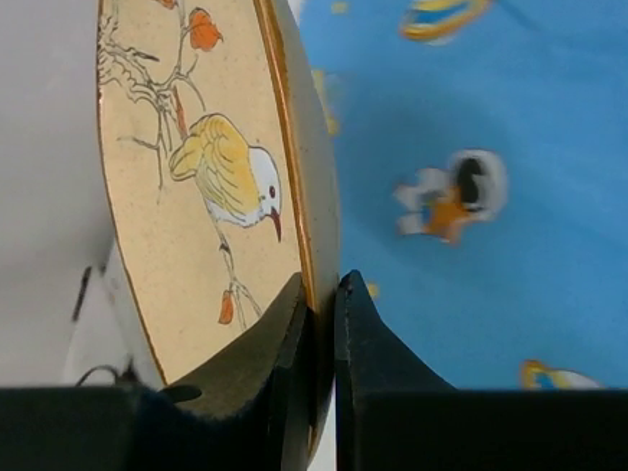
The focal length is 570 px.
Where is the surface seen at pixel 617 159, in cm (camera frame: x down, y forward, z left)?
(-3.1, 22.6, -12.6)

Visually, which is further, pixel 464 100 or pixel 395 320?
pixel 395 320

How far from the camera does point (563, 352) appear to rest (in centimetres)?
24.2

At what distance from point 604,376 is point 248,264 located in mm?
152

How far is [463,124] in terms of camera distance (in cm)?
29.1

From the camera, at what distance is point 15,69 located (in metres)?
0.633

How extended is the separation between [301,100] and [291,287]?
0.044 m

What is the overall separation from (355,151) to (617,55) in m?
0.168

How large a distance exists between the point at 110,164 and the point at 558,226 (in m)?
0.210

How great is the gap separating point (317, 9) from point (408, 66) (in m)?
0.120

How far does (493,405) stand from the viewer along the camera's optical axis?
0.033 m

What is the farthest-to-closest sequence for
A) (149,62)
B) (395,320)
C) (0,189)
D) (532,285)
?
(0,189) → (395,320) → (532,285) → (149,62)

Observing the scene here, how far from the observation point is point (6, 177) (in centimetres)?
69.3

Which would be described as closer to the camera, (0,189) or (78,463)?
(78,463)

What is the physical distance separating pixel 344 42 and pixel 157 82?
18.2cm

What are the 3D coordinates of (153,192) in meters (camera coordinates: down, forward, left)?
(-0.019, 0.254, 0.070)

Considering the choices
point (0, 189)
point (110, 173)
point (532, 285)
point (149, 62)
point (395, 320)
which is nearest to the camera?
point (149, 62)

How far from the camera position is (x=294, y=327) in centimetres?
10.4

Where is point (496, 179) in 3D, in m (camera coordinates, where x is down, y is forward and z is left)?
(-0.028, 0.273, -0.089)

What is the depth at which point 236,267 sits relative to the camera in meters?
0.207

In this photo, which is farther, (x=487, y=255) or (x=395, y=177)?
(x=395, y=177)

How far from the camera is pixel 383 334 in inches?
3.88

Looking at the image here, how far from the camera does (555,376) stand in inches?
9.61
